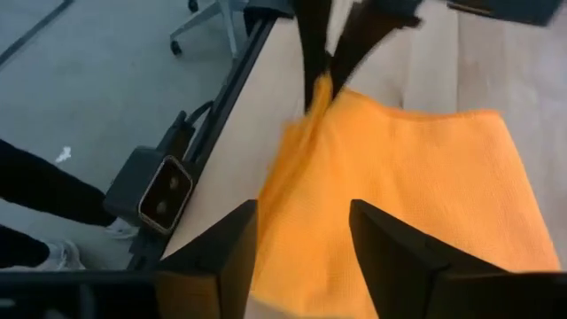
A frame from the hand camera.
Query: What's the z-distance of the orange cloth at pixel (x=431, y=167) from the camera?
Result: around 22.3 cm
Query: lateral delta fingertips to the orange cloth
Result: right: 10.8 cm
